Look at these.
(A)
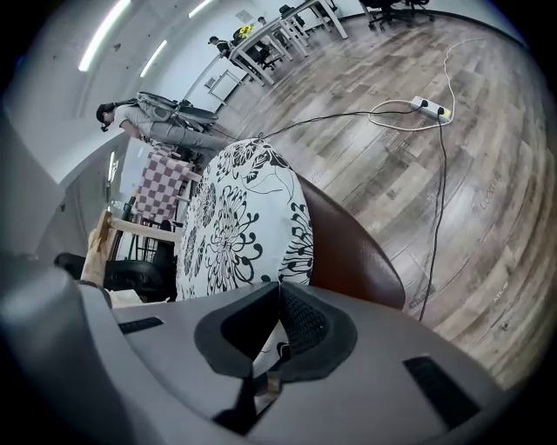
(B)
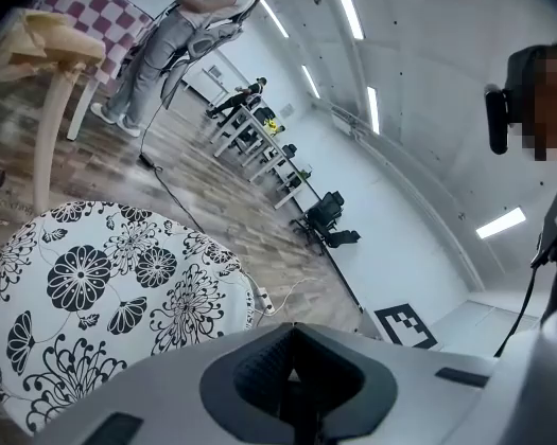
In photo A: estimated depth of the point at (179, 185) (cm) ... 100.0
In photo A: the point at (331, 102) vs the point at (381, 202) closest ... point at (381, 202)
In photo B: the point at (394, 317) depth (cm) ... 11.2
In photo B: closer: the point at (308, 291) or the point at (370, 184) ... point at (308, 291)
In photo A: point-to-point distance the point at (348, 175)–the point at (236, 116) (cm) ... 250.5
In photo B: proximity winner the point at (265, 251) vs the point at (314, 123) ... point at (265, 251)
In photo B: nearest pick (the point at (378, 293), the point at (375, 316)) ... point at (375, 316)
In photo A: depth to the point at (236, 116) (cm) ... 200.1
